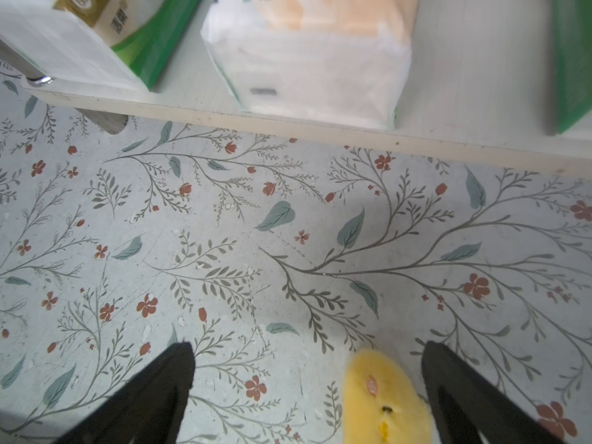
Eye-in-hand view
What is the Euclidean distance between pixel (248, 22) and pixel (327, 64) (m)?
The estimated distance from pixel (327, 64) to pixel (248, 22) is 0.035 meters.
How far from the camera would you say pixel (503, 115) is (m)?
The camera sees pixel (503, 115) at a depth of 0.126 meters.
what depth is pixel (327, 64) at
Use m.
The depth of pixel (327, 64) is 0.103 meters.
Find the real distance, not the image one, between pixel (349, 185) and pixel (503, 115). Use m.
The segment joining pixel (349, 185) and pixel (503, 115) has a length of 0.104 meters.
What distance separates pixel (410, 128) from the camera (m)?
The distance between the camera and pixel (410, 128) comes out to 0.134 meters.
